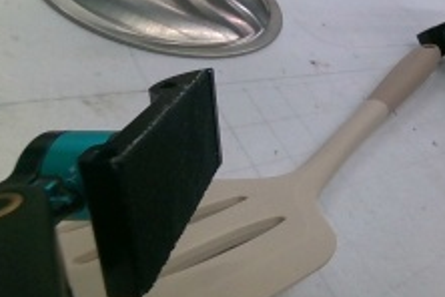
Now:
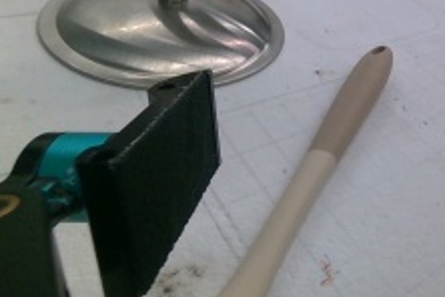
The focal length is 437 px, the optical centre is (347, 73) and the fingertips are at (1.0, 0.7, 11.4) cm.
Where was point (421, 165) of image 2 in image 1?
[409, 168]
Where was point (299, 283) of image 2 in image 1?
[287, 267]
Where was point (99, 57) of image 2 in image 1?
[91, 7]
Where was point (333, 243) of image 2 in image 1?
[321, 231]
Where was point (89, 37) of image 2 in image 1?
out of view
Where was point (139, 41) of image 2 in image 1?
out of view
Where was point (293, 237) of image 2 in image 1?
[282, 220]
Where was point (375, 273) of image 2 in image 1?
[361, 267]
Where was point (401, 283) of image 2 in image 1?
[386, 280]
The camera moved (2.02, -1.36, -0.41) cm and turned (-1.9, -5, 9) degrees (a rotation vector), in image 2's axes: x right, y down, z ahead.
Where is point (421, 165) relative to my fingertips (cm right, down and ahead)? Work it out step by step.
In image 1: (409, 168)
Lens distortion: small
With the camera's turn undone = (409, 168) rotated by (1.9, 5, -9) degrees = (461, 141)
Parallax in x = 461 − 421 = 40 px
Pixels from centre = 461 − 347 = 114 px
Depth = (focal length × move right − pixels from centre × move ahead) ÷ parallax = (437 × 2.02 − 114 × (-0.41)) ÷ 40 = (882.74 − (-46.74)) ÷ 40 = 929.48 ÷ 40 = 23.2 cm
Right of the camera = (x − centre x) × depth ÷ focal length = (421 − 347) × 23.2 ÷ 437 = 3.9 cm
Down from the camera = (y − centre y) × depth ÷ focal length = (165 − 73) × 23.2 ÷ 437 = 4.9 cm
Offset = (right, down, depth) − fingertips = (3.9, 4.9, 23.2) − (1.0, 0.7, 11.4) = (2.9, 4.2, 11.8) cm
Would closing now pinch that exact spot? no
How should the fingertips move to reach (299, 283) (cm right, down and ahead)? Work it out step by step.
In image 1: (287, 267)
Lens distortion: small
With the camera's turn undone = (287, 267) rotated by (1.9, 5, -9) degrees = (355, 253)
Parallax in x = 355 − 299 = 56 px
Pixels from centre = 355 − 347 = 8 px
Depth = (focal length × move right − pixels from centre × move ahead) ÷ parallax = (437 × 2.02 − 8 × (-0.41)) ÷ 56 = (882.74 − (-3.28)) ÷ 56 = 886.02 ÷ 56 = 15.8 cm
Right of the camera = (x − centre x) × depth ÷ focal length = (299 − 347) × 15.8 ÷ 437 = -1.7 cm
Down from the camera = (y − centre y) × depth ÷ focal length = (283 − 73) × 15.8 ÷ 437 = 7.6 cm
Offset = (right, down, depth) − fingertips = (-1.7, 7.6, 15.8) − (1.0, 0.7, 11.4) = (-2.7, 6.9, 4.4) cm
Would closing now pinch that exact spot? no
